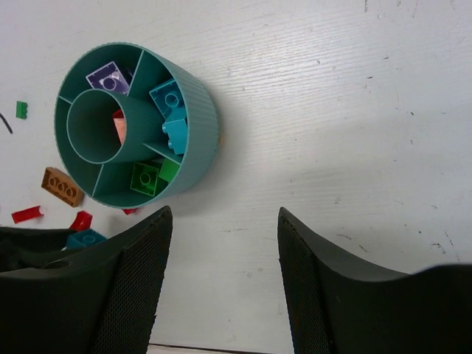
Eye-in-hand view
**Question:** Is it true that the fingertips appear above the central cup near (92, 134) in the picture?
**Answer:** no

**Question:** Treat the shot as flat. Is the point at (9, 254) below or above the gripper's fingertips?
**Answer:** below

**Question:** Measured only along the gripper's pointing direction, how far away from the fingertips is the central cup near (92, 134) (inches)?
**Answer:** 4.7 in

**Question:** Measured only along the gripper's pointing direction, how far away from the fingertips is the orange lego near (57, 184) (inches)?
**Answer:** 6.6 in

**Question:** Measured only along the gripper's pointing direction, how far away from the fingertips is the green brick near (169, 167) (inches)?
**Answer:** 4.4 in

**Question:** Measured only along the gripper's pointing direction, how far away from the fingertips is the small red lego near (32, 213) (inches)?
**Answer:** 5.8 in

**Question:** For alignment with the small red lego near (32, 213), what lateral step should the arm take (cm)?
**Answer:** 29.7 cm to the left

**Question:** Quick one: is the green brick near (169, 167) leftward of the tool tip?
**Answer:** yes

